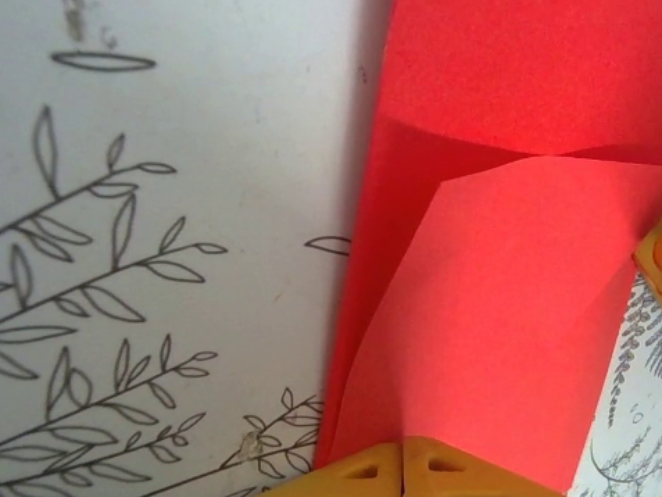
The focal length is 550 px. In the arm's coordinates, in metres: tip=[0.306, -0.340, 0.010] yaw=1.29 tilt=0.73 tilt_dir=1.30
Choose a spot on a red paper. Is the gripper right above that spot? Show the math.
Red paper: at (553, 56)
Spot straight below the gripper: (399, 465)
Gap right in the picture ≈ 0.030 m
Gap up in the picture ≈ 0.064 m
Picture right, in the arm's axes = (cos(yaw), sin(yaw)) = (cos(1.29), sin(1.29)) = (0.277, 0.961)
Picture up, in the arm's axes = (-sin(yaw), cos(yaw)) = (-0.961, 0.277)
Move = gap right × picture right + gap up × picture up = 0.030 × (0.277, 0.961) + 0.064 × (-0.961, 0.277) = (-0.053, 0.047) m
Target = tip + move = (0.306, -0.340) + (-0.053, 0.047) = (0.253, -0.293) m
Length of the move = √((-0.053)² + 0.047²) = 0.071 m
Lined up (within 0.02 m)? 0.071 ≥ 0.02, so no
